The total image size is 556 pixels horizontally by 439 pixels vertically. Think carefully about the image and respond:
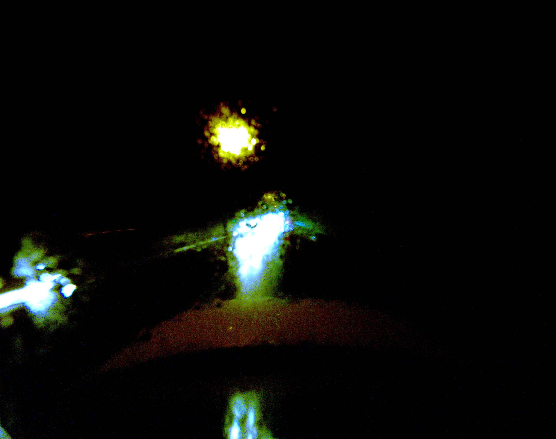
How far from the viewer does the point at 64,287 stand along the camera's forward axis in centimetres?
260

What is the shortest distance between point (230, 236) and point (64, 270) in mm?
17389

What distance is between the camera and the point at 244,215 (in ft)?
70.7

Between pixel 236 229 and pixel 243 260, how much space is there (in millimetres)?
14046

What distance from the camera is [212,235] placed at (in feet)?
62.0

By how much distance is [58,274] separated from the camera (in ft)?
8.55

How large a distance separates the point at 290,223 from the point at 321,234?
2159 cm

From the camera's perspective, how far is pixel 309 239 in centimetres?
1590

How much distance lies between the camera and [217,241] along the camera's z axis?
50.6 ft

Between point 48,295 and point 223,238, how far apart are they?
15.2 metres

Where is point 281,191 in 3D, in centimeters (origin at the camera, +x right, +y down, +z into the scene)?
(-10, -347, 2747)

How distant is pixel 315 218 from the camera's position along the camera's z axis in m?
24.6

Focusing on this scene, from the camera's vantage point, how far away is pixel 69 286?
259 cm

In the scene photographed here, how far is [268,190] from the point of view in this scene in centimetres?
2476

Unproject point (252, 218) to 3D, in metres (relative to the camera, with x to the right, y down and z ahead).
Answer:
(-3.05, 0.06, 21.71)

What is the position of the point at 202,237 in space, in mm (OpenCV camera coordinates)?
(-6397, 1535, 16829)

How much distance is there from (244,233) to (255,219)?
6.00 ft
